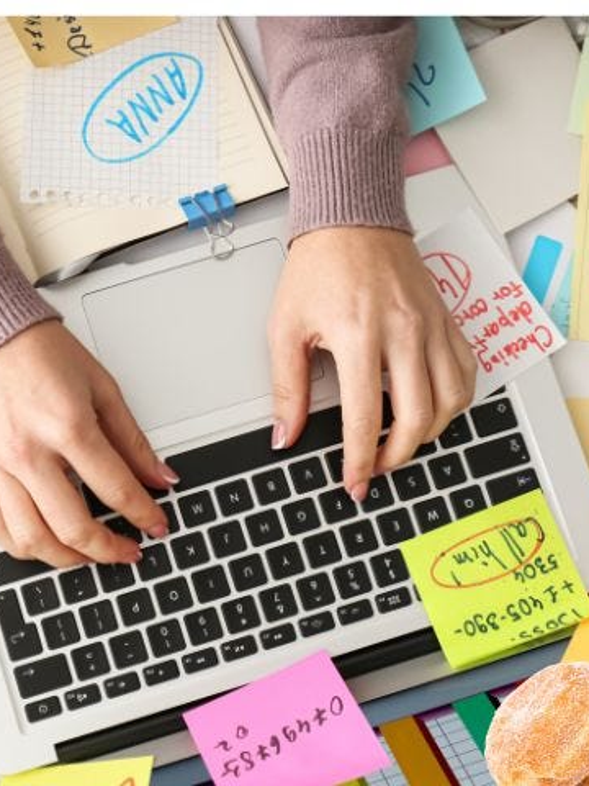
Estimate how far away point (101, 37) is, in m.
0.684
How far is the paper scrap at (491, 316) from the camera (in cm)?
65.5
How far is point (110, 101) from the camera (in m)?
0.672
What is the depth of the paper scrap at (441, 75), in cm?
67.9
